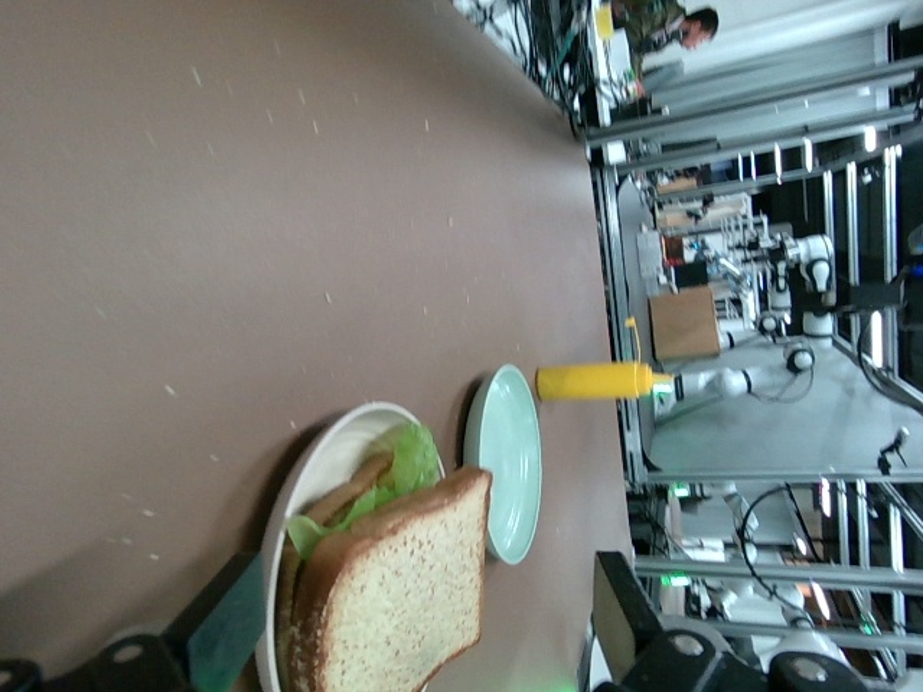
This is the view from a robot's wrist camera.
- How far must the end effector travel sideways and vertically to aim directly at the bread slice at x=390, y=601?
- 2.8 centimetres left, 7.1 centimetres down
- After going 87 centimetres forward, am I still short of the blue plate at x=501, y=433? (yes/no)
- no
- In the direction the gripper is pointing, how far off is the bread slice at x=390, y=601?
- about 10.5 centimetres
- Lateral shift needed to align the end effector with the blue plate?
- 4.7 centimetres right
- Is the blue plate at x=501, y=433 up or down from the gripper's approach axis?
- down
